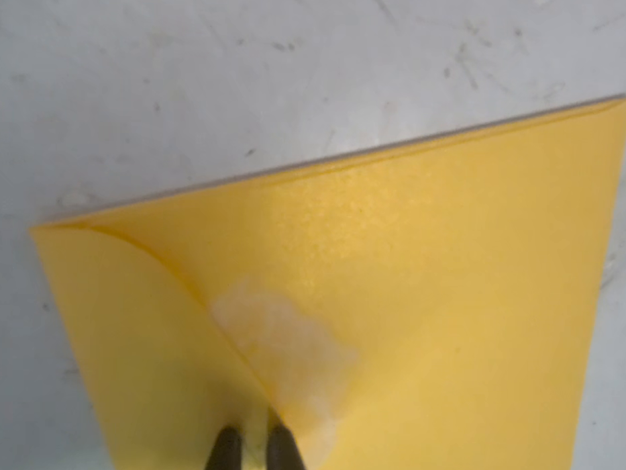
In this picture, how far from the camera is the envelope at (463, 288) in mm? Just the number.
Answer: 100
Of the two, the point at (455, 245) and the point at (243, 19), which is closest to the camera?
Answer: point at (243, 19)
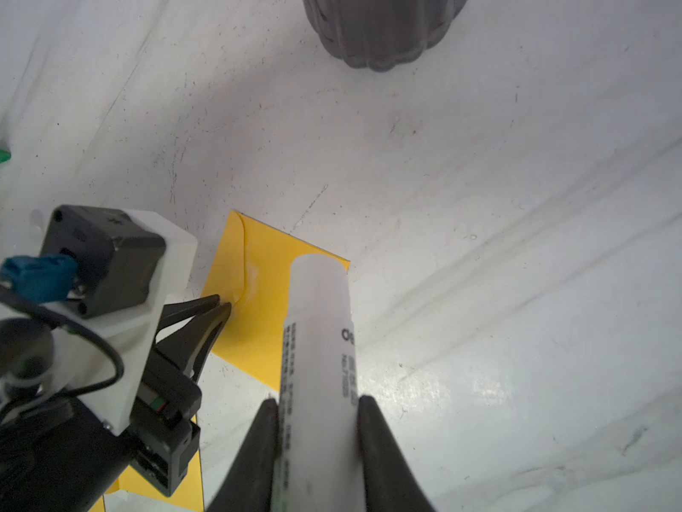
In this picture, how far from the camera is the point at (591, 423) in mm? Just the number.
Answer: 195
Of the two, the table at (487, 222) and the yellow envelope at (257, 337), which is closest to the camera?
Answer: table
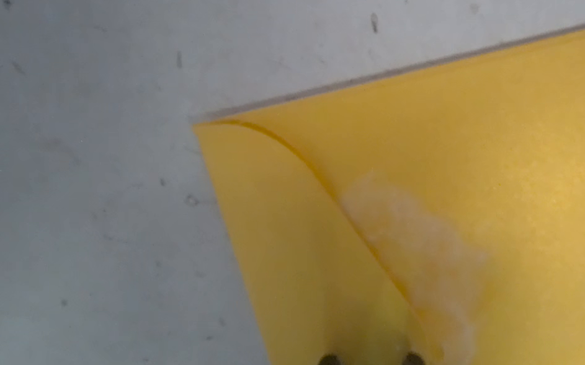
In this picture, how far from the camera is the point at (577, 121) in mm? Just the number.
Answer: 74
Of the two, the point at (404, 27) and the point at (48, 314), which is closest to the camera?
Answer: point at (404, 27)
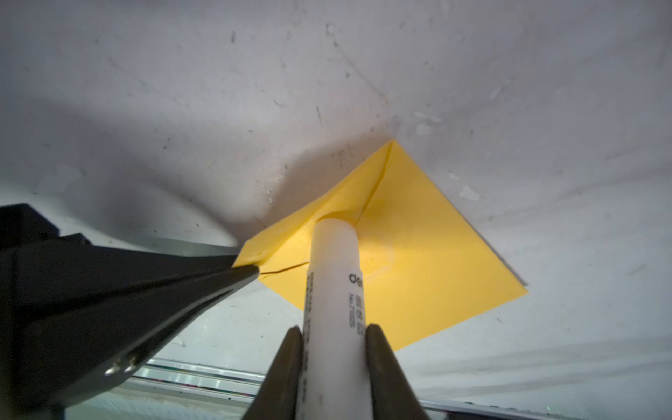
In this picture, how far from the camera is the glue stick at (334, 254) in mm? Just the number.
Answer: 100
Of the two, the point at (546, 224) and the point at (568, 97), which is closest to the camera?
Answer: point at (568, 97)
